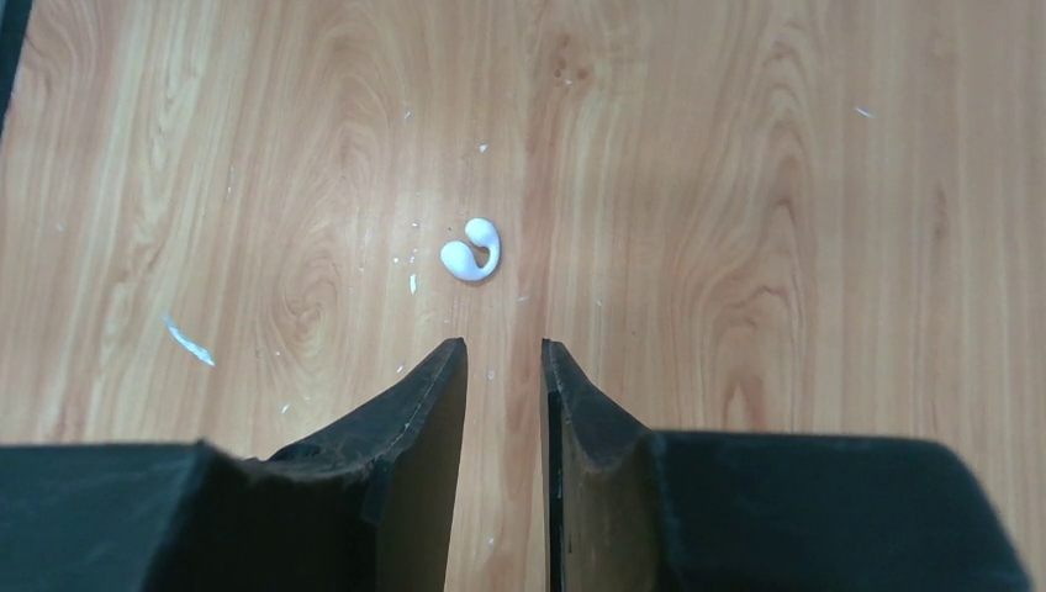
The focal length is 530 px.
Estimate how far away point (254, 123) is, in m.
0.253
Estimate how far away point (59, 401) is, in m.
0.239
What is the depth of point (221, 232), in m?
0.246
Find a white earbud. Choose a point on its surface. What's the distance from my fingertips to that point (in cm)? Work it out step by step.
Where the fingertips would meet: pixel (496, 357), depth ≈ 14.9 cm
White earbud: pixel (455, 255), depth ≈ 22.9 cm
Forward = object depth − fingertip depth = 22.9 − 14.9 = 8.0 cm
Right of the fingertips ≈ -2.1 cm
Down from the fingertips ≈ -3.4 cm
Total distance = √(forward² + right² + down²) = √(8.0² + (-2.1)² + (-3.4)²) = 8.9 cm
